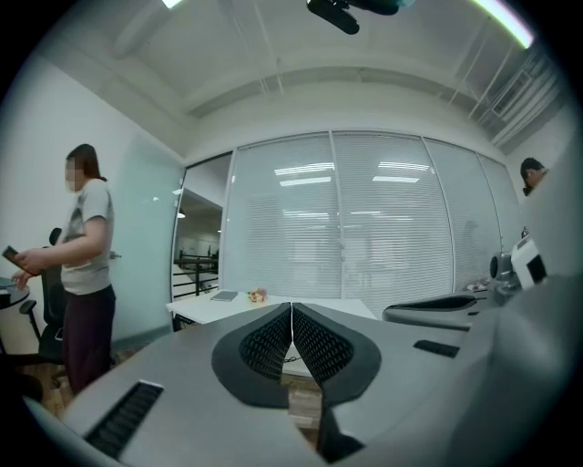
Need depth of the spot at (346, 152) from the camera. 1203 mm
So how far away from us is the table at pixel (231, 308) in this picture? 760 mm
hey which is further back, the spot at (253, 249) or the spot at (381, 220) The spot at (253, 249)
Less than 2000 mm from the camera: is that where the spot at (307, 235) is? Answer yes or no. Yes
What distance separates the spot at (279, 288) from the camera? 1122 mm
